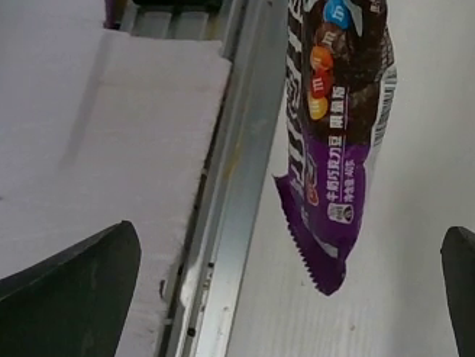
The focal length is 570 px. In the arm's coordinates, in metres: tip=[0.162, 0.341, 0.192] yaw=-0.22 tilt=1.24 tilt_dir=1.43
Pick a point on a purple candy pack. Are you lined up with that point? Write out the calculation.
Purple candy pack: at (335, 132)
Where the gripper would land, going straight down: (328, 275)
Offset right in the picture ≈ 0.011 m
Offset up in the picture ≈ 0.034 m
Picture right, in the arm's axes = (cos(yaw), sin(yaw)) = (cos(-0.22), sin(-0.22)) = (0.976, -0.218)
Picture up, in the arm's axes = (-sin(yaw), cos(yaw)) = (0.218, 0.976)
Move = offset right × picture right + offset up × picture up = 0.011 × (0.976, -0.218) + 0.034 × (0.218, 0.976) = (0.018, 0.031) m
Goal = tip + move = (0.162, 0.341) + (0.018, 0.031) = (0.180, 0.372) m
Distance to move = √(0.018² + 0.031²) = 0.036 m
Lined up (within 0.02 m)? 0.036 ≥ 0.02, so no
